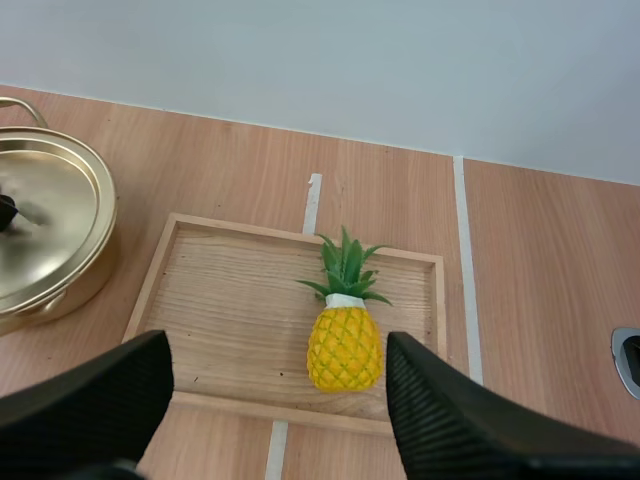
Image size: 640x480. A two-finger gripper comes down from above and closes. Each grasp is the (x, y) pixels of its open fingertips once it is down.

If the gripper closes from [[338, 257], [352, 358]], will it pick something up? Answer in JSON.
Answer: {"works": false, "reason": "too_narrow"}

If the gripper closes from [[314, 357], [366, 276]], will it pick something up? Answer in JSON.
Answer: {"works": false, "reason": "finger_hits_object"}

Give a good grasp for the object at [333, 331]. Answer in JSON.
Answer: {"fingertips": [[301, 313], [401, 314]]}

